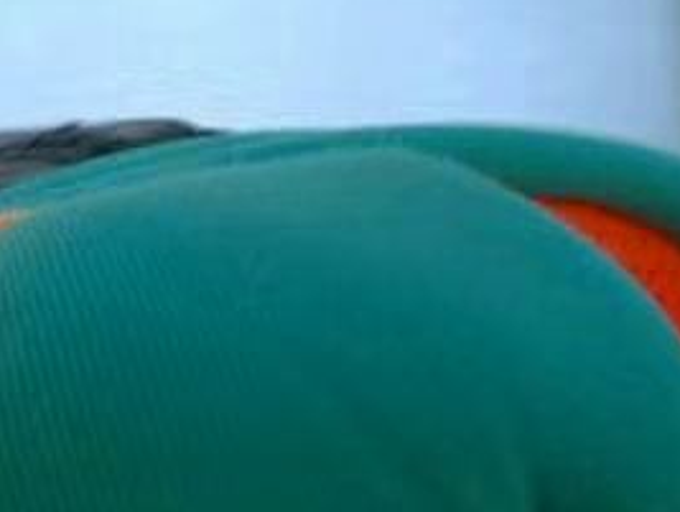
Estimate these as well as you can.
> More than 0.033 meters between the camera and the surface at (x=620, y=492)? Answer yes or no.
yes
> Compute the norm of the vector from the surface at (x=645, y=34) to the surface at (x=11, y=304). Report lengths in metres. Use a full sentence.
The distance from the surface at (x=645, y=34) to the surface at (x=11, y=304) is 0.821 meters.
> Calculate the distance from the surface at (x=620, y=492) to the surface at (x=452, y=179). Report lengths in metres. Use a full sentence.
A string stretched from the surface at (x=620, y=492) to the surface at (x=452, y=179) would measure 0.025 meters.
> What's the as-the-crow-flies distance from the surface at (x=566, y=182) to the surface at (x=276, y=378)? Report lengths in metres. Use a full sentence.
The 3D distance between the surface at (x=566, y=182) and the surface at (x=276, y=378) comes to 0.043 meters.
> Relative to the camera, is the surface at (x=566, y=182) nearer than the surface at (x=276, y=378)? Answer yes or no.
no
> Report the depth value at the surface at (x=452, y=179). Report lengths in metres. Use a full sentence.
Measured from the camera, the surface at (x=452, y=179) is 0.072 meters away.
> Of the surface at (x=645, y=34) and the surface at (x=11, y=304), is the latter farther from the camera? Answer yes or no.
no
